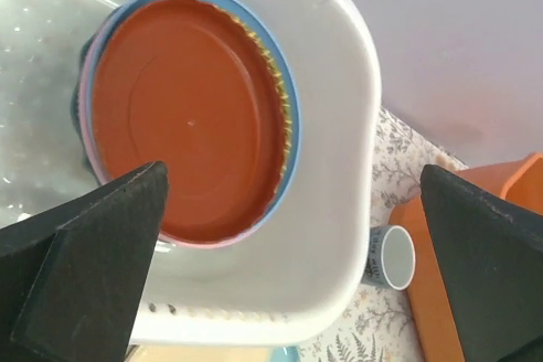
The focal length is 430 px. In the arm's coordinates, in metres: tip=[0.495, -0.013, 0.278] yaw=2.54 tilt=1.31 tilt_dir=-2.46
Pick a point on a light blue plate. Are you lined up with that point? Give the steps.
Light blue plate: at (285, 358)
Going straight down, the gripper lands at: (46, 217)
Offset right in the image ≈ 0.231 m
Offset up in the image ≈ -0.124 m
Image right, in the arm's axes = (cos(yaw), sin(yaw)) = (cos(2.54), sin(2.54)) = (-0.824, 0.566)
Image up, in the arm's axes = (-sin(yaw), cos(yaw)) = (-0.566, -0.824)
Move = offset right × image right + offset up × image up = 0.231 × (-0.824, 0.566) + (-0.124) × (-0.566, -0.824) = (-0.120, 0.233) m
Target = tip + move = (0.495, -0.013) + (-0.120, 0.233) = (0.375, 0.220) m
Distance to move = √((-0.120)² + 0.233²) = 0.262 m
Lined up (within 0.02 m)? 0.262 ≥ 0.02, so no
